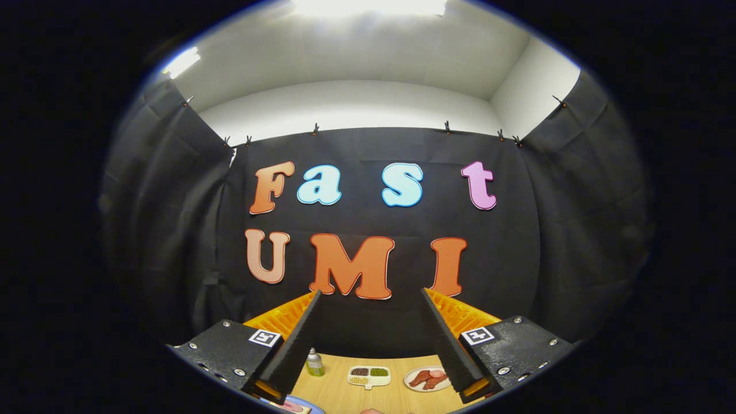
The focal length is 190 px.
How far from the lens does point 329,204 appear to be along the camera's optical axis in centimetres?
82.9

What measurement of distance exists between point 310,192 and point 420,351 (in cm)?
102.1

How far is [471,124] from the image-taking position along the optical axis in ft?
4.84

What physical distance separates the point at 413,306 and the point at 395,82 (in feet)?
7.63

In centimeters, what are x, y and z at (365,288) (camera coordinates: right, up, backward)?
(-3.1, -35.4, -72.5)

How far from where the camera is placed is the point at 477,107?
1.57m

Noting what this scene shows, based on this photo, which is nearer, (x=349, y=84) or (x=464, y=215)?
(x=464, y=215)

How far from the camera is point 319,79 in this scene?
156.0cm

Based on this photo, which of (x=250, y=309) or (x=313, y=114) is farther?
(x=313, y=114)

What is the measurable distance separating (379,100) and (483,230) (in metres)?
1.57

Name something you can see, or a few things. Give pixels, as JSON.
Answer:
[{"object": "divided dish", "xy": [368, 376]}, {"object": "wooden table", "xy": [336, 391]}]

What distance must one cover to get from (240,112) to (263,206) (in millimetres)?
1571

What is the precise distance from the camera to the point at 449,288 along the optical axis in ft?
2.27

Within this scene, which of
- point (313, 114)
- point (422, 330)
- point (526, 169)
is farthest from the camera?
point (313, 114)

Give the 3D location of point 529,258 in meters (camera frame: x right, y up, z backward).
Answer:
(0.777, -0.251, -0.671)

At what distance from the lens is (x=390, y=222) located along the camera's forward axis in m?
0.78

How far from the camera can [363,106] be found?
56.50 inches

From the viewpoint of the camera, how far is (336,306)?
725 millimetres
